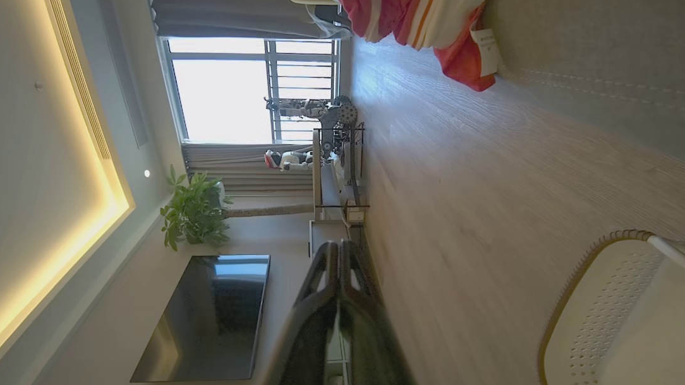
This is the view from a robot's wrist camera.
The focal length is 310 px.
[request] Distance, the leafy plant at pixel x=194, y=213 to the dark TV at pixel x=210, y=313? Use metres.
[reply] approx 1.51 m
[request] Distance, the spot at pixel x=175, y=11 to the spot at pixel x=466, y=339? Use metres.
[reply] approx 4.32 m
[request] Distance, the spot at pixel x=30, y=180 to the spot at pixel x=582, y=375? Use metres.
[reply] approx 3.58 m
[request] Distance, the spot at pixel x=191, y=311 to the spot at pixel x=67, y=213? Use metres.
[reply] approx 1.57 m
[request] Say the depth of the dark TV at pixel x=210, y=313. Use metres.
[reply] 2.44 m or so.
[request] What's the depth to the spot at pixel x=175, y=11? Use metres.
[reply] 3.57 m, roughly.
